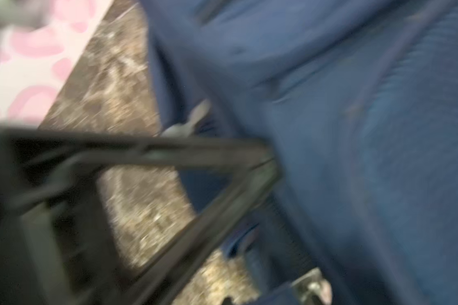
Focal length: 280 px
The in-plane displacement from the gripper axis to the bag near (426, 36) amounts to 4 cm right and 8 cm up.
